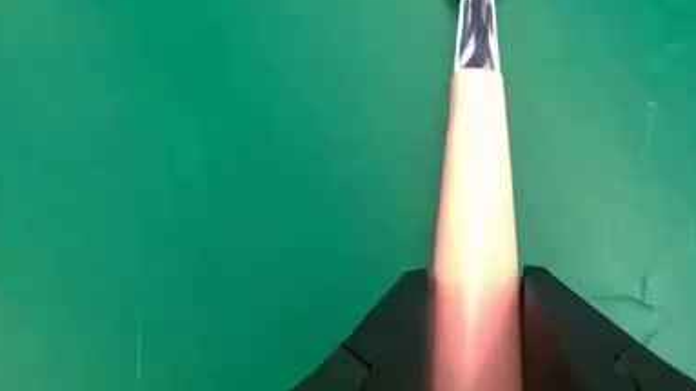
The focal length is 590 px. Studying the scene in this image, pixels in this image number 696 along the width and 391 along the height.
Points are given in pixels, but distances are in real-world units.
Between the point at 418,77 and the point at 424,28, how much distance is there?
1.2 centimetres

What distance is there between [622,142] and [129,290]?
0.104 m

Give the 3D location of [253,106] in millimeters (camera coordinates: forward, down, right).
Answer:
(131, -19, -20)

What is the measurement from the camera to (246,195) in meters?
0.125

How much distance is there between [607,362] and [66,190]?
11.4 cm

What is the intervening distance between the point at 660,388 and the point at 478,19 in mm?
85

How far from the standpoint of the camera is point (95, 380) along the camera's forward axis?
0.392ft

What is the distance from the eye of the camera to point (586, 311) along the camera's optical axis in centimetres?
8.3

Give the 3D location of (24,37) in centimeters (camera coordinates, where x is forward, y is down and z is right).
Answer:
(14.7, -3.8, -7.6)

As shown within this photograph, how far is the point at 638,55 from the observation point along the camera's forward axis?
0.386 feet

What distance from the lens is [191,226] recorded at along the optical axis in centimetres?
12.5

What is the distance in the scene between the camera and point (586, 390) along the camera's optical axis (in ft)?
0.208

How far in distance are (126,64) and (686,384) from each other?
128mm

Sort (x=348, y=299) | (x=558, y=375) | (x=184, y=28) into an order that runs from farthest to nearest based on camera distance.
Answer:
(x=184, y=28) → (x=348, y=299) → (x=558, y=375)

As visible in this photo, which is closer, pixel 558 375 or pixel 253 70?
pixel 558 375

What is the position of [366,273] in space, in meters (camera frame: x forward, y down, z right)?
(0.116, 0.015, 0.004)

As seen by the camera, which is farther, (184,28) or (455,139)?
(184,28)

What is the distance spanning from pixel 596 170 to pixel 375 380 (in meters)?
0.071

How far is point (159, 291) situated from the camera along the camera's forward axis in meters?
0.122

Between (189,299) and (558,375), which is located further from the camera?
(189,299)

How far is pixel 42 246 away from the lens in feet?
0.425

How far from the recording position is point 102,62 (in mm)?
140

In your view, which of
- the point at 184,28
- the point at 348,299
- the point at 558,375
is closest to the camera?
the point at 558,375
